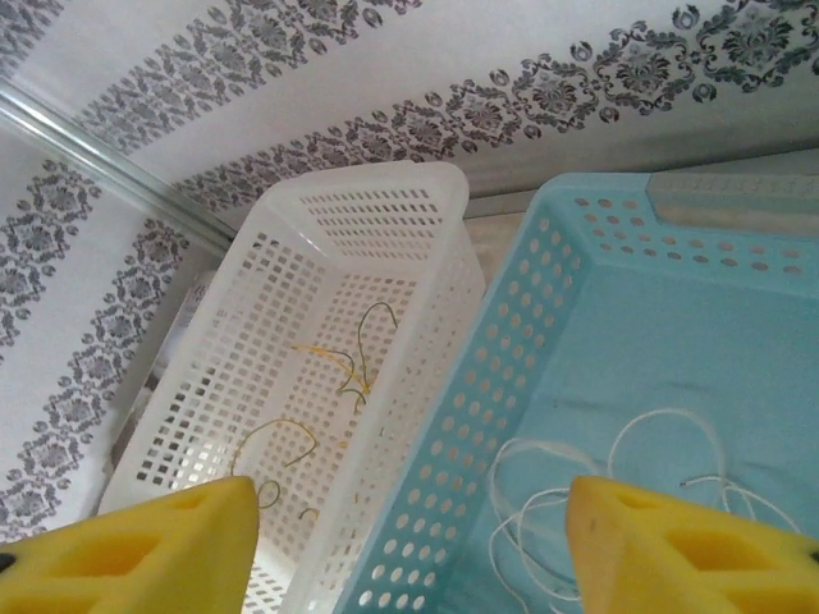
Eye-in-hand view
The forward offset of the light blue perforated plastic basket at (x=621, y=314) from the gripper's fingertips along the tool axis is 0.223 m.
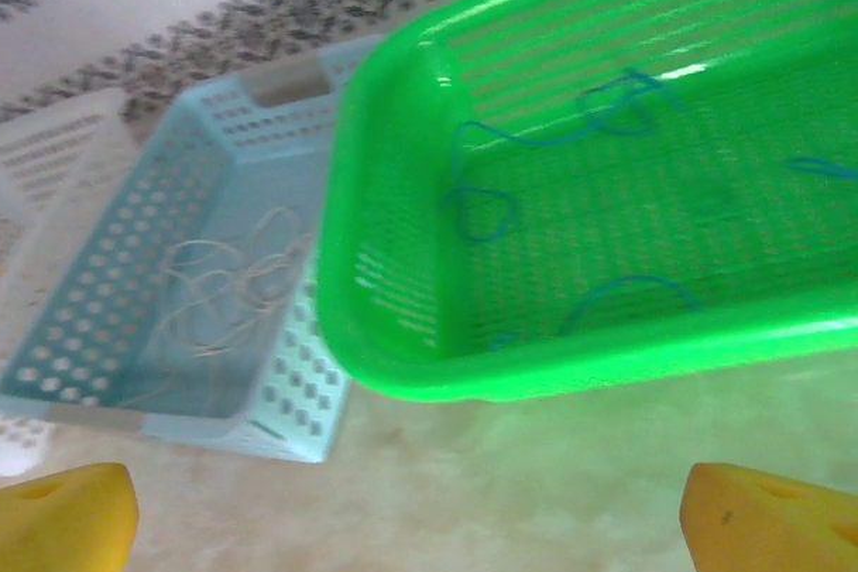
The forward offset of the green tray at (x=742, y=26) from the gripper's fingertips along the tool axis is 0.294 m.
